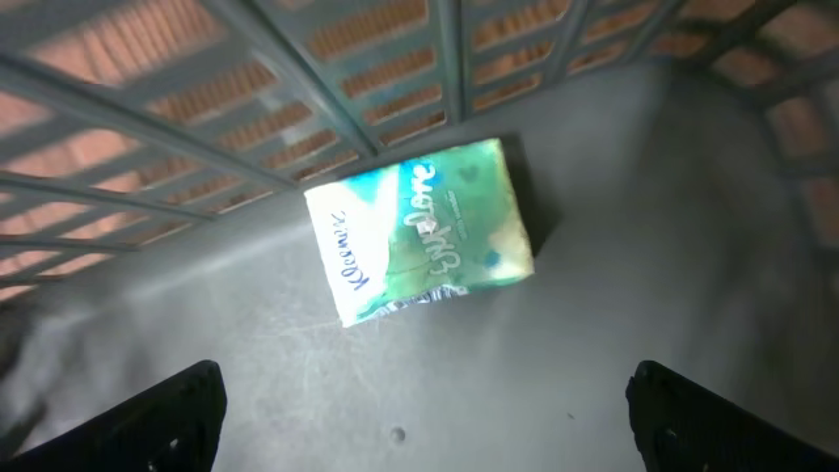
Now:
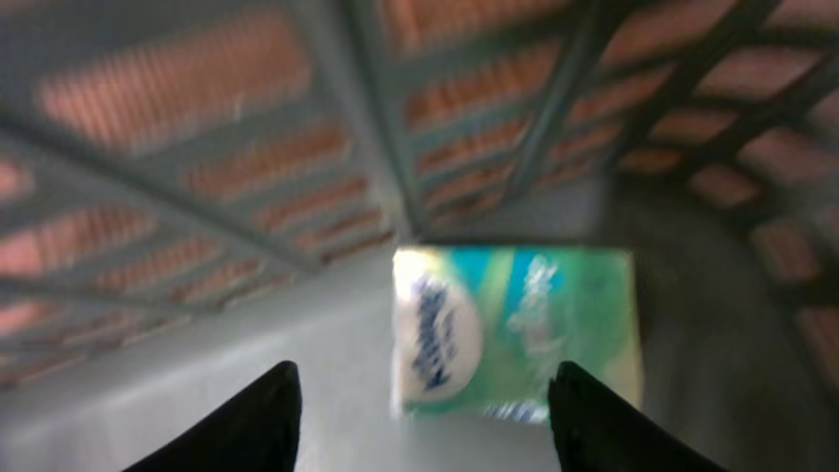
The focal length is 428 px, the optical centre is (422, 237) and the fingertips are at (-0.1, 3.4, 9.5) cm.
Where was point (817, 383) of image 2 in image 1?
[808, 247]
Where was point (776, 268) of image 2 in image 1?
[785, 144]
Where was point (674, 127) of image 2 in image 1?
[705, 6]
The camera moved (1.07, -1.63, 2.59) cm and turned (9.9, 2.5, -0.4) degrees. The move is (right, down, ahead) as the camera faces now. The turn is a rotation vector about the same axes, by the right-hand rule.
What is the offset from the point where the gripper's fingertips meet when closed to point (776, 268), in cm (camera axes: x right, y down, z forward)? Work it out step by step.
In image 1: (785, 144)
Lens distortion: small
Corrected for the turn = (785, 144) rotated by (-9.9, -2.5, 0.4) degrees = (747, 224)
Parallax in y = 224 − 268 = -44 px
Pixels from centre = 224 − 237 = -13 px
Depth = (focal length × move down − pixels from centre × move ahead) ÷ parallax = (428 × (-1.63) − (-13) × 2.59) ÷ (-44) = (-697.64 − (-33.67)) ÷ (-44) = -663.97 ÷ (-44) = 15.1 cm
Right of the camera ≈ 12.7 cm
Down from the camera ≈ 1.1 cm
From the fingertips = (right, down, depth) − fingertips = (12.7, 1.1, 15.1) − (-0.1, 3.4, 9.5) = (12.8, -2.3, 5.6) cm
If I closed now, would that point be between the fingertips? no
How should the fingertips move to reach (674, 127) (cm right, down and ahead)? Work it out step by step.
In image 1: (705, 6)
Lens distortion: small, but there's too little parallax to triangulate reliably
Depth by eye ≈ 11.6 cm
Right of the camera = (x − centre x) × depth ÷ focal length = (674 − 422) × 11.6 ÷ 428 = 6.8 cm
Down from the camera = (y − centre y) × depth ÷ focal length = (127 − 237) × 11.6 ÷ 428 = -3.0 cm
From the fingertips = (right, down, depth) − fingertips = (6.8, -3.0, 11.6) − (-0.1, 3.4, 9.5) = (6.9, -6.4, 2.1) cm
If I closed now, would that point be between the fingertips? no
